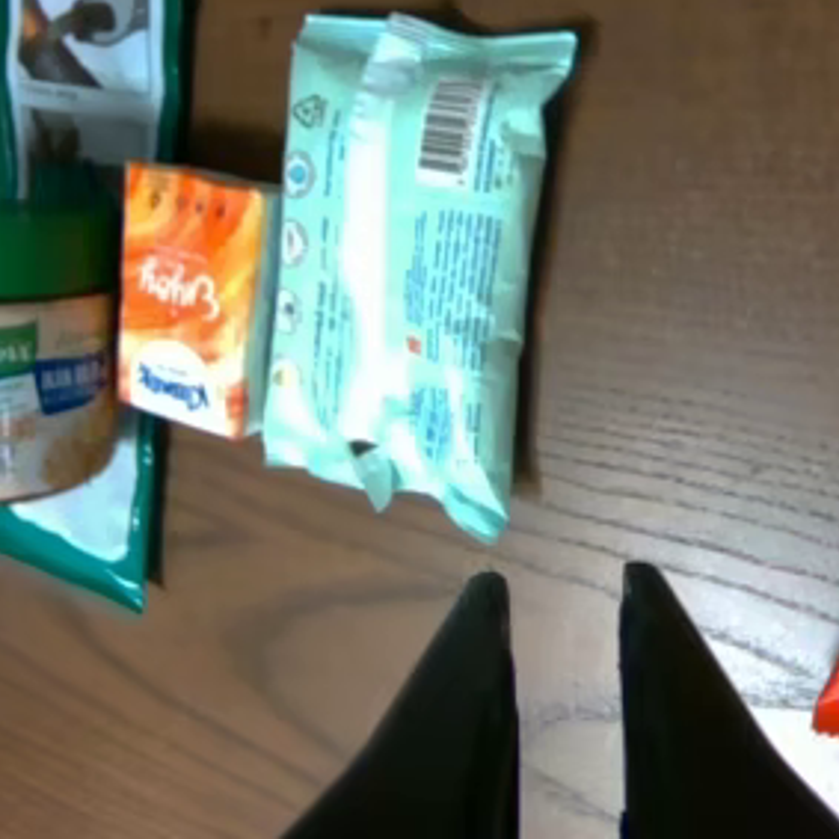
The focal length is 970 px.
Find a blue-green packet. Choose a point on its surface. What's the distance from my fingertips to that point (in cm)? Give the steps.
Where the fingertips would meet: at (546, 654), depth: about 9.5 cm
Blue-green packet: at (416, 99), depth: about 24.8 cm
Forward = object depth - fingertip depth = 24.8 - 9.5 = 15.3 cm
Right of the fingertips: about -3.4 cm
Down from the fingertips: about -8.7 cm
Distance = sqrt(forward^2 + right^2 + down^2) = sqrt(15.3^2 + (-3.4)^2 + (-8.7)^2) = 17.9 cm
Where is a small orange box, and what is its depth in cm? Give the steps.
Position in the image: (197, 217)
Edge pixels: (184, 422), (203, 173)
Span in pixels = sqrt((203 - 184)^2 + (422 - 173)^2) = 250 px
Physical span: about 7.3 cm
Depth = focal length * physical span / span in pixels = 970 * 7.3 / 250 = 28.3 cm
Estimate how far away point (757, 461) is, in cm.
24.2
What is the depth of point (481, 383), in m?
0.251
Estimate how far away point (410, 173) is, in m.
0.248
